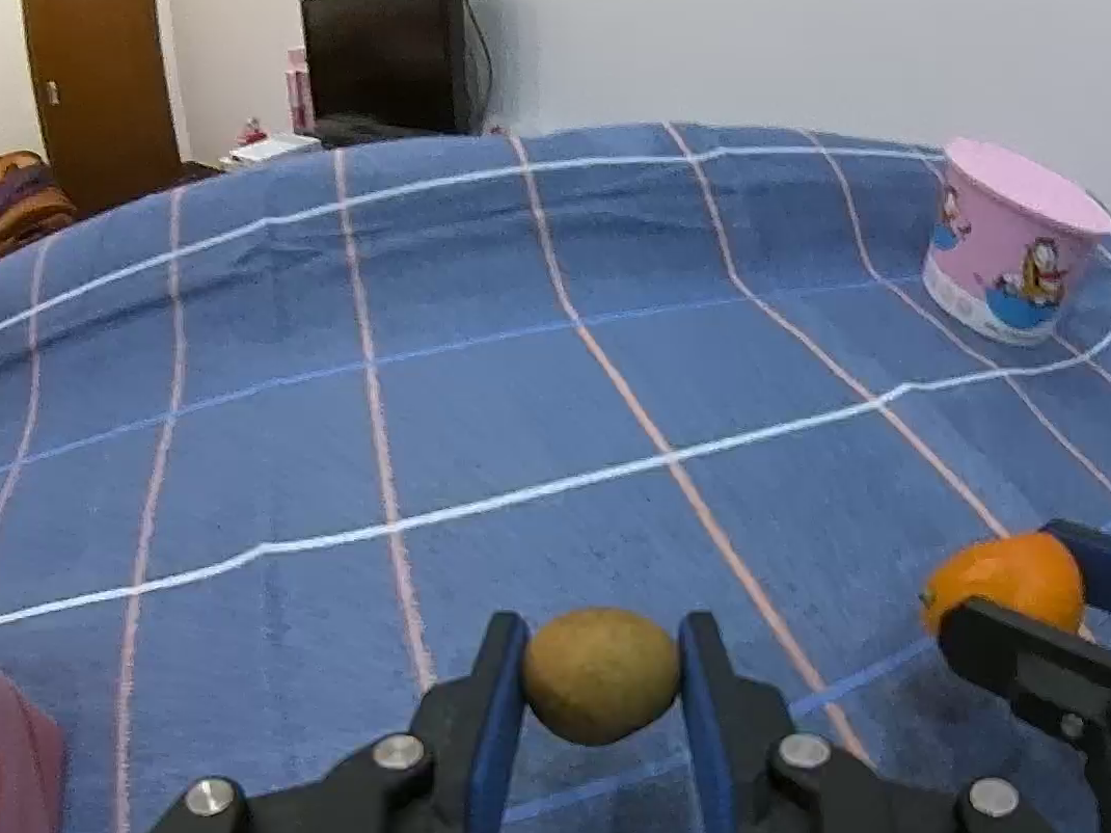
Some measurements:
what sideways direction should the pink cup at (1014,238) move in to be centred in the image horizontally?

Left

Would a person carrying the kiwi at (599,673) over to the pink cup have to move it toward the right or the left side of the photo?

Right

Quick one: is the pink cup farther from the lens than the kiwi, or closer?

Farther

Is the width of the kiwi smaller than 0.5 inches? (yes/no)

No

